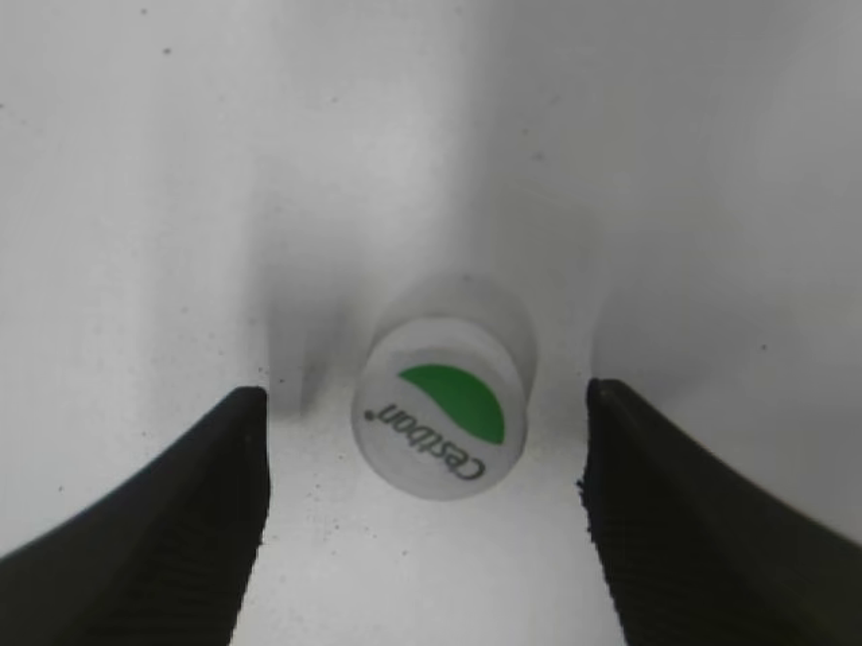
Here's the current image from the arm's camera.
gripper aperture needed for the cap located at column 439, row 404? 2.9 centimeters
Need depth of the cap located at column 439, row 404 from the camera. 10.9 centimeters
